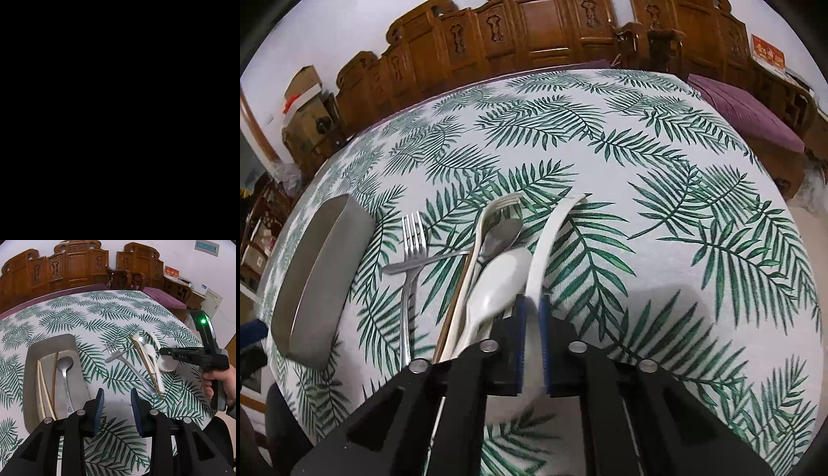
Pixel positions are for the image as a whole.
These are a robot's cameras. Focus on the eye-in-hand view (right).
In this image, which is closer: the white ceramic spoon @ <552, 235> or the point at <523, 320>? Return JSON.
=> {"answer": "point at <523, 320>"}
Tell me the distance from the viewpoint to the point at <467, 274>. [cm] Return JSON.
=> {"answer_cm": 15.3}
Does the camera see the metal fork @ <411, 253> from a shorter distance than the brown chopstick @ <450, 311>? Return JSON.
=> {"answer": false}
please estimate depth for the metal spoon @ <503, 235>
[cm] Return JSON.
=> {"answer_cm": 16.0}
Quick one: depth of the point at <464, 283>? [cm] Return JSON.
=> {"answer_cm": 14.9}
